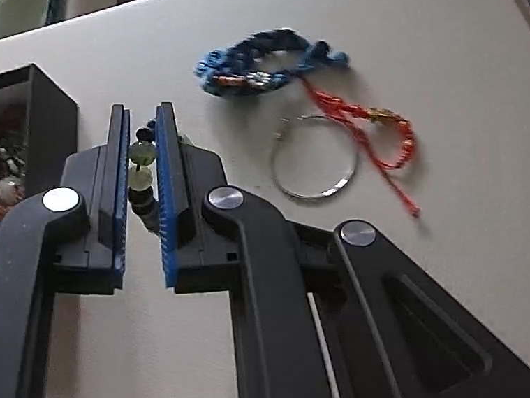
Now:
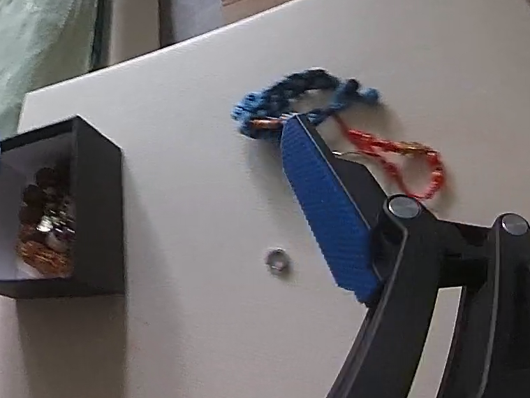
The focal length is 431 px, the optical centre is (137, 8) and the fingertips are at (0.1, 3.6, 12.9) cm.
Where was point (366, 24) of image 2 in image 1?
out of view
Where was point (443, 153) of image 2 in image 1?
[413, 123]
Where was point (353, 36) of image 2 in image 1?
out of view
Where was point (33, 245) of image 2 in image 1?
out of view
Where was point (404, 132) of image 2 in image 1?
[374, 99]
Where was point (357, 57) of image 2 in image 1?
[327, 20]
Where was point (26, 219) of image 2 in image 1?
out of view
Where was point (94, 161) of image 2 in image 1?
[48, 113]
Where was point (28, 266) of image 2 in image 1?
out of view
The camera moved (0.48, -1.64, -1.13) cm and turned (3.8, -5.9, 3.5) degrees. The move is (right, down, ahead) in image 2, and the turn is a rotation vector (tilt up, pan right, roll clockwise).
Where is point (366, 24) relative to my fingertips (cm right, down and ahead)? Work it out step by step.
Same point in image 1: out of view, so can't triangulate
Depth ≈ 27.8 cm
Right of the camera ≈ 16.4 cm
Down from the camera ≈ 1.1 cm
From the fingertips = (right, down, depth) − fingertips = (16.4, 1.1, 27.8) − (0.1, 3.6, 12.9) = (16.3, -2.5, 14.9) cm
Would the fingertips close on that exact spot? no
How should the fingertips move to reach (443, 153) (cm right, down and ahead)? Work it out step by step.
Same point in image 1: (413, 123)
Lens distortion: too large to triangulate
Depth ≈ 19.2 cm
Right of the camera ≈ 17.6 cm
Down from the camera ≈ 8.4 cm
From the fingertips = (right, down, depth) − fingertips = (17.6, 8.4, 19.2) − (0.1, 3.6, 12.9) = (17.5, 4.8, 6.3) cm
Would the fingertips close on that exact spot? no
